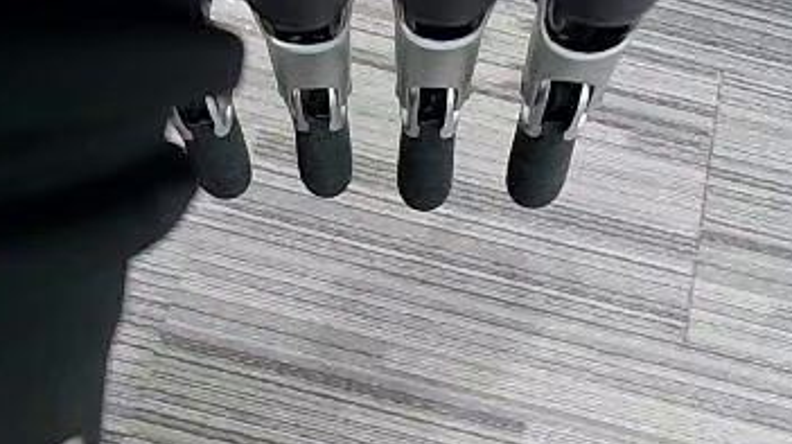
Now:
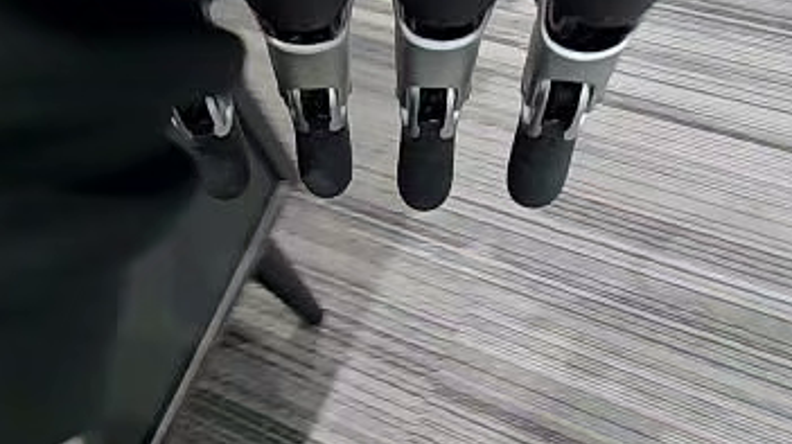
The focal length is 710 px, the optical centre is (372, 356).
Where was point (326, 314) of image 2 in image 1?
hidden
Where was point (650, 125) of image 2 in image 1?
hidden
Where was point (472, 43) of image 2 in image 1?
on the gripper
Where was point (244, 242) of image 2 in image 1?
out of view
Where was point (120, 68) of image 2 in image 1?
on the gripper
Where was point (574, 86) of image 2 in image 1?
on the gripper
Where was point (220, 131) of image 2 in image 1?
on the gripper
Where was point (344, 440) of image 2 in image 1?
hidden
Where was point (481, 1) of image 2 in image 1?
on the gripper
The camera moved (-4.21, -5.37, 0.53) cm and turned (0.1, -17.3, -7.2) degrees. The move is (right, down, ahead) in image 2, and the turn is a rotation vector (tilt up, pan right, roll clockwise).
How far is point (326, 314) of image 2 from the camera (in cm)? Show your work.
Match in image 1: hidden, so can't triangulate
Estimated depth ≈ 67.9 cm
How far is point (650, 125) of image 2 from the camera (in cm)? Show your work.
Match in image 1: hidden, so can't triangulate
Estimated depth ≈ 66.1 cm
